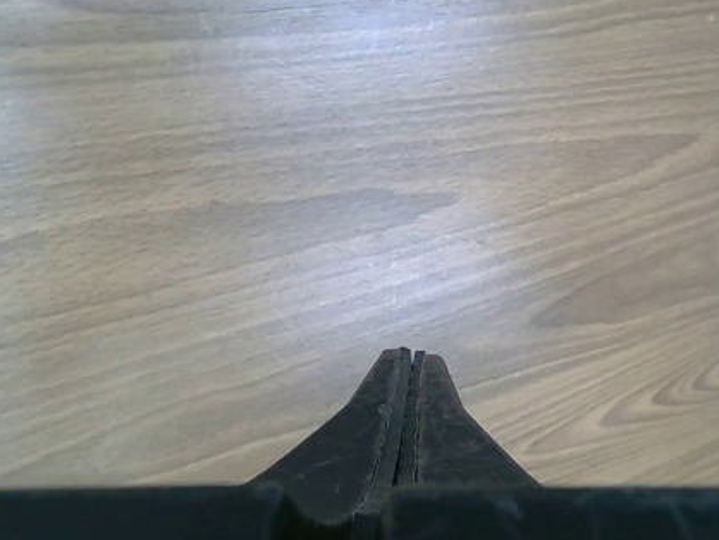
**How do pixel (322, 272) and pixel (81, 191) compare, which is closer to the camera?**
pixel (81, 191)

**How do pixel (7, 0) and pixel (697, 370) compare, which is closer to the camera?**
pixel (7, 0)

**How do pixel (525, 59) and pixel (267, 6) compare, which is closer to the camera?**
pixel (267, 6)

**What is the depth value of pixel (420, 410)? I need it in cm. Leave out the unit.**
10.4

**How much distance lies between pixel (697, 370) and pixel (267, 6), point to point? I need it in cm. Leave out the unit.**
28.2

**Quick check: how far is pixel (81, 191) from pixel (7, 0)? I need it in cm. Leave out the unit.**
5.6

